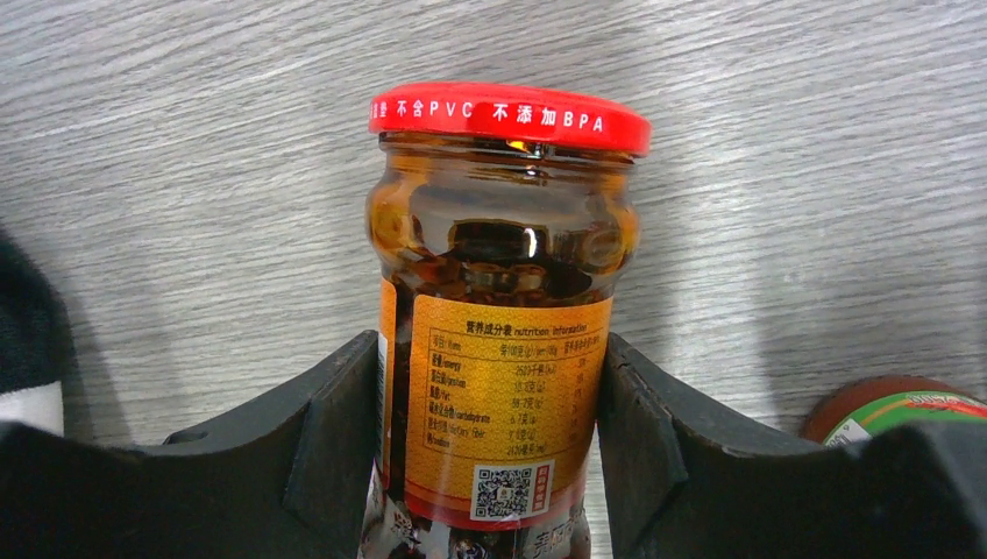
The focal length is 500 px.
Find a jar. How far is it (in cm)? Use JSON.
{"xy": [502, 218], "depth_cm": 9.2}
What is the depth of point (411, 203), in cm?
9.7
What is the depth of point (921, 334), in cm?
14.4
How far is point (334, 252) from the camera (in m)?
0.175
